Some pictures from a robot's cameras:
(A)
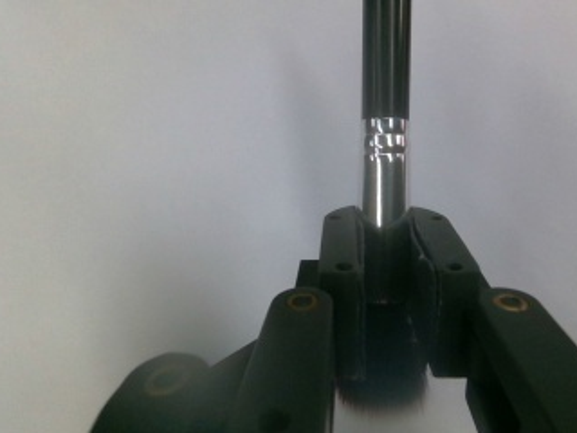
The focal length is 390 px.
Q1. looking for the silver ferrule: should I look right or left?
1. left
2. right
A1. 2.

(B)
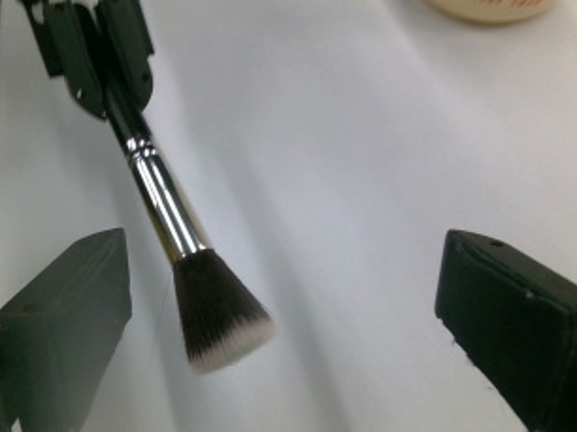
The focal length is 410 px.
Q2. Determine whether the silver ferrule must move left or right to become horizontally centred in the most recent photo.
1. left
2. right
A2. 2.

